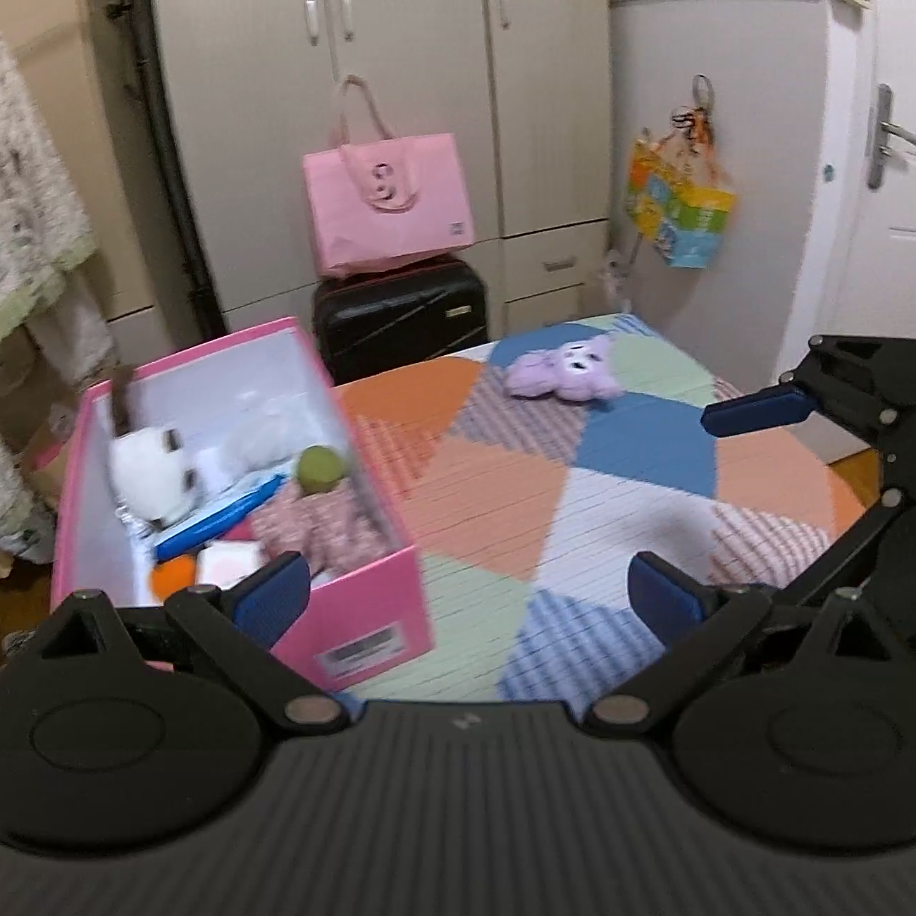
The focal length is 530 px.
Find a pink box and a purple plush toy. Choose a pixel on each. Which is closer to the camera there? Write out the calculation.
Pink box: pixel (197, 389), depth ≈ 42.6 cm
Purple plush toy: pixel (577, 370), depth ≈ 47.5 cm
Compare the depths: 42.6 < 47.5
Answer: pink box
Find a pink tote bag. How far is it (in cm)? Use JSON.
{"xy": [389, 205], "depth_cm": 97.3}
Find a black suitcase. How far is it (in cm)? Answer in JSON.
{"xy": [373, 323], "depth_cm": 100.7}
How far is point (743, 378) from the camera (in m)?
1.056
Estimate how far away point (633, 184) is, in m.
1.072
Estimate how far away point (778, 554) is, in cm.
34.1
